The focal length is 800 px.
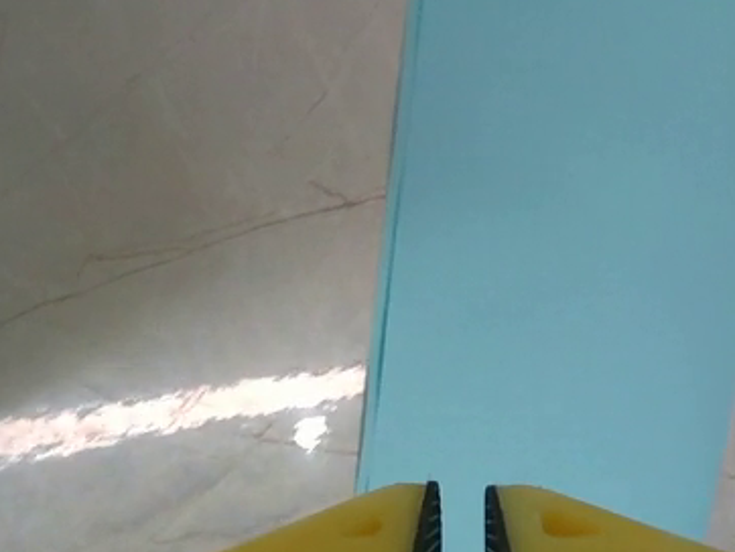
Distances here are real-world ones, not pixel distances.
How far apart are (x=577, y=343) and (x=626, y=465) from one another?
0.04 metres

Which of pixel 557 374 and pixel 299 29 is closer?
pixel 299 29

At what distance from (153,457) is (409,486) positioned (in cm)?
5.1

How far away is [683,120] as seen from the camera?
153mm

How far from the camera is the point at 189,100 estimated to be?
0.11m

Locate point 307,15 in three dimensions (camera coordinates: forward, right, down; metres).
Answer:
(0.111, -0.008, -0.037)

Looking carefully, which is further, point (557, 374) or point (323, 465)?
point (557, 374)

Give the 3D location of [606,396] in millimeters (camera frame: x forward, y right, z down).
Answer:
(170, 52, 26)

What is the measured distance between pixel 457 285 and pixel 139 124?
61 mm

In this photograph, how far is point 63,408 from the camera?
4.51 inches

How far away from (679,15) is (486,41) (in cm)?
4.6

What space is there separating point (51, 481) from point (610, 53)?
11.3cm

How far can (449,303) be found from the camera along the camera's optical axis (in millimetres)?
140

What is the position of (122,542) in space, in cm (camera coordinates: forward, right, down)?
(12.6, -3.6, 4.0)

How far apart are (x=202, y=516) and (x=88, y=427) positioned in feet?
0.08

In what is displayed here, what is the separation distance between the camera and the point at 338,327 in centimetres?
13.1

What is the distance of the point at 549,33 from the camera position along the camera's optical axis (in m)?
0.13

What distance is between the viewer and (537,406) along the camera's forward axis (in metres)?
0.16

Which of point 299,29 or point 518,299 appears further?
point 518,299

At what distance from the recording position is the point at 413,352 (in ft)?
0.46

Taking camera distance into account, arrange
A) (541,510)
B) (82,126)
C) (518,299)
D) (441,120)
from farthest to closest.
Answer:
(518,299)
(441,120)
(82,126)
(541,510)

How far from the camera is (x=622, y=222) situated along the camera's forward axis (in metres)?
0.15

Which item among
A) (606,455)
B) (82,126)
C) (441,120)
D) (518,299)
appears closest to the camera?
(82,126)
